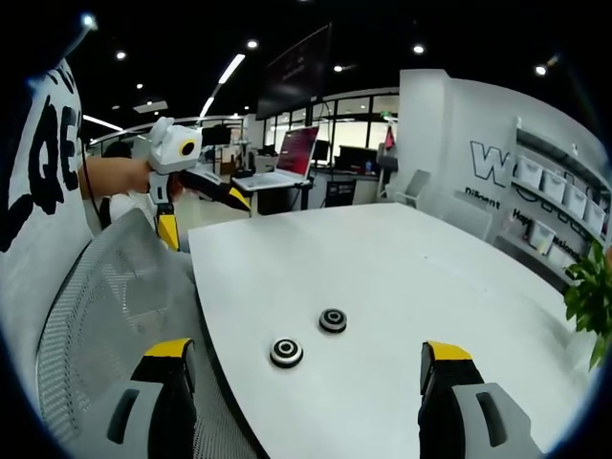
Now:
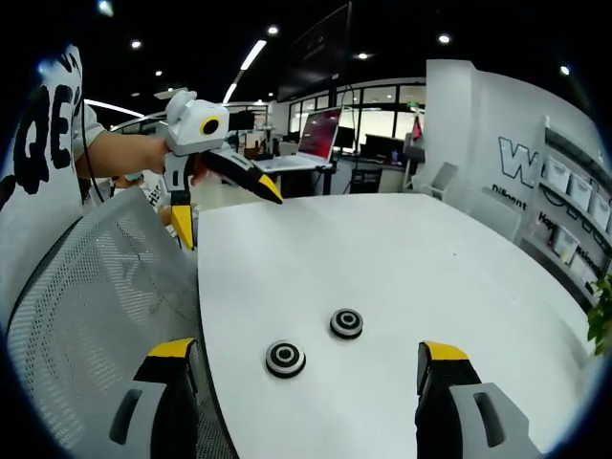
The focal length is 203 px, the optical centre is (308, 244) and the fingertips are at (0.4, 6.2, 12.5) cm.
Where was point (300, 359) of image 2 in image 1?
[299, 351]
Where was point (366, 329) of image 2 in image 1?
[350, 324]
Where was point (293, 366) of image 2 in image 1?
[292, 357]
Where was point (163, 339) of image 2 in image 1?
[162, 340]
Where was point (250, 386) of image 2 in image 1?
[257, 377]
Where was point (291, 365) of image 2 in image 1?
[291, 356]
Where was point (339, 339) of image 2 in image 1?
[328, 333]
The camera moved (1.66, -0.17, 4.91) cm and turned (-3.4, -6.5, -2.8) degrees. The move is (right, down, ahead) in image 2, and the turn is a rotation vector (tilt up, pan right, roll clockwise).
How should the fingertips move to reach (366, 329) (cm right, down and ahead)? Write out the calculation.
Same point in image 1: (350, 324)
Lens distortion: too large to triangulate
Depth ≈ 25.2 cm
Right of the camera ≈ 8.0 cm
Down from the camera ≈ 11.6 cm
From the fingertips = (right, down, depth) - fingertips = (8.0, 11.6, 25.2) - (0.4, 6.2, 12.5) = (7.6, 5.4, 12.7) cm
Between the fingers? no
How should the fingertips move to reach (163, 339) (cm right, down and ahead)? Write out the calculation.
Same point in image 1: (162, 340)
Lens distortion: too large to triangulate
Depth ≈ 18.8 cm
Right of the camera ≈ -18.2 cm
Down from the camera ≈ 12.1 cm
From the fingertips = (right, down, depth) - fingertips = (-18.2, 12.1, 18.8) - (0.4, 6.2, 12.5) = (-18.6, 5.9, 6.3) cm
Between the fingers? no
